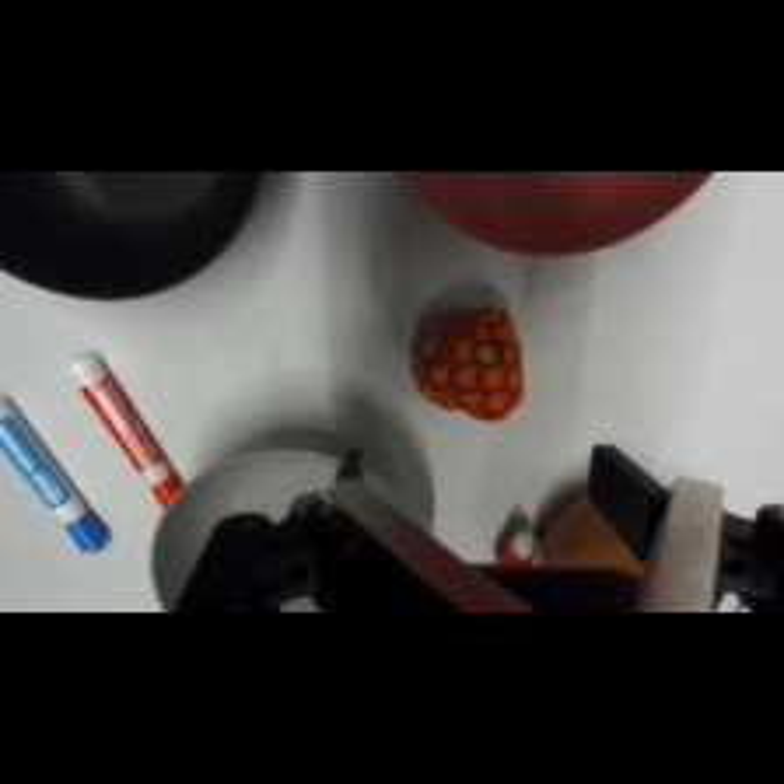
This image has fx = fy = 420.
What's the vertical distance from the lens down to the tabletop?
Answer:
The camera is 270 mm above the tabletop.
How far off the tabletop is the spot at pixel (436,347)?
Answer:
Relative to the tabletop, the height of the spot at pixel (436,347) is 46 mm.
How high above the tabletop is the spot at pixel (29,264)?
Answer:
Relative to the tabletop, the height of the spot at pixel (29,264) is 56 mm.
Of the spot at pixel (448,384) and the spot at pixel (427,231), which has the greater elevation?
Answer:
Of the spot at pixel (448,384) and the spot at pixel (427,231), the spot at pixel (448,384) is higher.
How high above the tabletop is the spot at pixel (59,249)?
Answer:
Relative to the tabletop, the height of the spot at pixel (59,249) is 36 mm.
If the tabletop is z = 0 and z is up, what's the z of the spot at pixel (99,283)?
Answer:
Relative to the tabletop, the height of the spot at pixel (99,283) is 54 mm.
